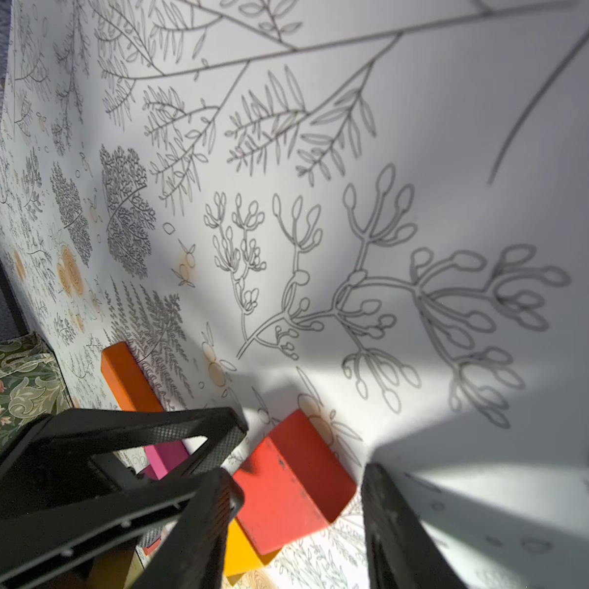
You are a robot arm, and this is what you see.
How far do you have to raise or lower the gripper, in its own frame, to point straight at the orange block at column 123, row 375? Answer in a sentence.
In the gripper's frame, the vertical correction needed to align with the orange block at column 123, row 375 is 4.6 cm down.

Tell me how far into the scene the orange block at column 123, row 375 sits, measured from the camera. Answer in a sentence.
Relative to the camera, the orange block at column 123, row 375 sits at a depth of 20.7 cm.

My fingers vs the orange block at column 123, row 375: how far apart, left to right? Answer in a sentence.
With respect to the gripper tips, the lateral displacement of the orange block at column 123, row 375 is 10.8 cm to the left.

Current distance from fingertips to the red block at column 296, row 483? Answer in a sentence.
The straight-line distance between the gripper tips and the red block at column 296, row 483 is 0.3 cm.

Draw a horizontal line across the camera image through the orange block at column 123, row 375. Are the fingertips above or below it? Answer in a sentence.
In the camera image, the fingertips are below the orange block at column 123, row 375.

